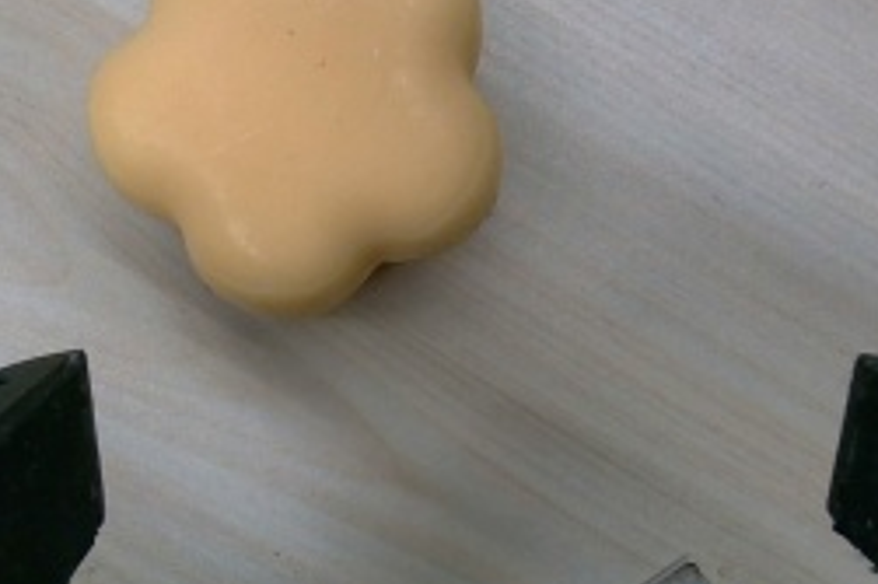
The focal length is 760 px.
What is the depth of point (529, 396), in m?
0.146
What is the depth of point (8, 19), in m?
0.147
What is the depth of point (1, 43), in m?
0.147
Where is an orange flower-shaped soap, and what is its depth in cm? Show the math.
Position in the image: (292, 127)
Edges: (92, 111), (487, 111)
Apparent size = 487 - 92 = 395 px
Real size ≈ 5.9 cm
Depth = focal length * real size / apparent size = 760 * 5.9 / 395 = 11.4 cm
